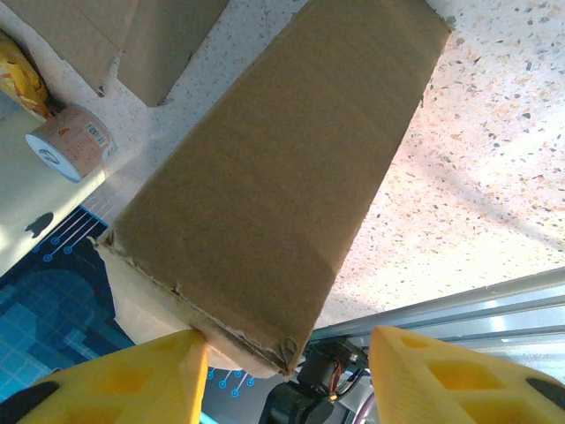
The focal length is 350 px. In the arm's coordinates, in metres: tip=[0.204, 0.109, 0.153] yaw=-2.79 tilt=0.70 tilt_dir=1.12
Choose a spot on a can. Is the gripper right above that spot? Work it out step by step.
Can: pixel (73, 141)
Where the gripper would land: (442, 78)
Error right in the picture ≈ -0.351 m
Error up in the picture ≈ -0.163 m
Picture right, in the arm's axes = (cos(yaw), sin(yaw)) = (cos(-2.79), sin(-2.79)) = (-0.939, -0.344)
Picture up, in the arm's axes = (-sin(yaw), cos(yaw)) = (0.344, -0.939)
Move = error right · picture right + error up · picture up = -0.351 · (-0.939, -0.344) + (-0.163) · (0.344, -0.939) = (0.274, 0.274) m
Goal = tip + move = (0.204, 0.109) + (0.274, 0.274) = (0.478, 0.383) m
Distance to move = √(0.274² + 0.274²) = 0.387 m
Lined up (within 0.02 m)? 0.387 ≥ 0.02, so no
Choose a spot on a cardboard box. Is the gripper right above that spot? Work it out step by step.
Cardboard box: pixel (234, 240)
Where the gripper would land: (442, 78)
Error right in the picture ≈ -0.019 m
Error up in the picture ≈ 0.027 m, after correcting for the viewing angle (in raw pixels, the point is below the landing spot)
Picture right, in the arm's axes = (cos(yaw), sin(yaw)) = (cos(-2.79), sin(-2.79)) = (-0.939, -0.344)
Picture up, in the arm's axes = (-sin(yaw), cos(yaw)) = (0.344, -0.939)
Move = error right · picture right + error up · picture up = -0.019 · (-0.939, -0.344) + 0.027 · (0.344, -0.939) = (0.027, -0.019) m
Goal = tip + move = (0.204, 0.109) + (0.027, -0.019) = (0.231, 0.090) m
Distance to move = √(0.027² + (-0.019)²) = 0.033 m
Lined up (within 0.02 m)? 0.033 ≥ 0.02, so no
